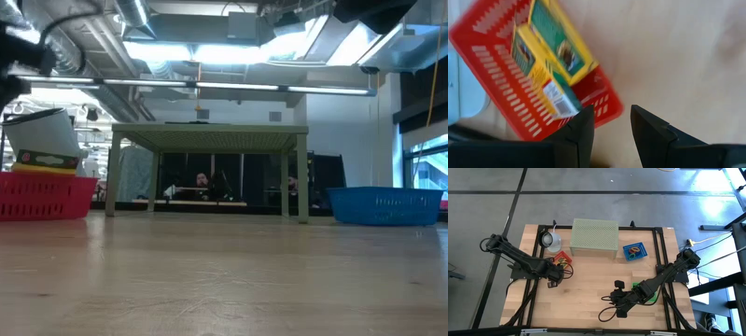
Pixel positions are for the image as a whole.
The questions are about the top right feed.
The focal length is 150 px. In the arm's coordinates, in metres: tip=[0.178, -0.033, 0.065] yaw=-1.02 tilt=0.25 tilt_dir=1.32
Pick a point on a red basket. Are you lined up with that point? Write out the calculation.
Red basket: pixel (490, 70)
Going straight down, the gripper lands at: (614, 103)
Gap right in the image ≈ -0.136 m
Gap up in the image ≈ 0.027 m
Image right, in the arm's axes = (cos(yaw), sin(yaw)) = (cos(-1.02), sin(-1.02)) = (0.523, -0.852)
Image up, in the arm's axes = (-sin(yaw), cos(yaw)) = (0.852, 0.523)
Move = gap right × image right + gap up × image up = -0.136 × (0.523, -0.852) + 0.027 × (0.852, 0.523) = (-0.048, 0.130) m
Goal = tip + move = (0.178, -0.033) + (-0.048, 0.130) = (0.130, 0.097) m
Length of the move = √((-0.048)² + 0.130²) = 0.139 m
Lined up (within 0.02 m)? 0.139 ≥ 0.02, so no
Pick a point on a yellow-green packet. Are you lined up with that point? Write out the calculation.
Yellow-green packet: pixel (552, 60)
Going straight down, the gripper lands at: (614, 103)
Gap right in the image ≈ -0.053 m
Gap up in the image ≈ 0.037 m
Image right, in the arm's axes = (cos(yaw), sin(yaw)) = (cos(-1.02), sin(-1.02)) = (0.523, -0.852)
Image up, in the arm's axes = (-sin(yaw), cos(yaw)) = (0.852, 0.523)
Move = gap right × image right + gap up × image up = -0.053 × (0.523, -0.852) + 0.037 × (0.852, 0.523) = (0.004, 0.065) m
Goal = tip + move = (0.178, -0.033) + (0.004, 0.065) = (0.182, 0.032) m
Length of the move = √(0.004² + 0.065²) = 0.065 m
Lined up (within 0.02 m)? 0.065 ≥ 0.02, so no
